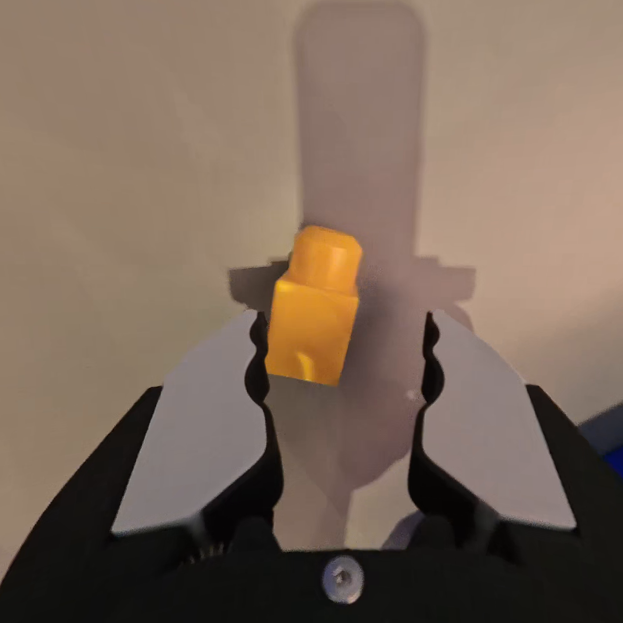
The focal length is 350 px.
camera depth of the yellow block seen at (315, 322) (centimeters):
13.7
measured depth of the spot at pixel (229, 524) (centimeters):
6.7
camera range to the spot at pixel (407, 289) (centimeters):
15.9
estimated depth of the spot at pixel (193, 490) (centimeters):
6.7
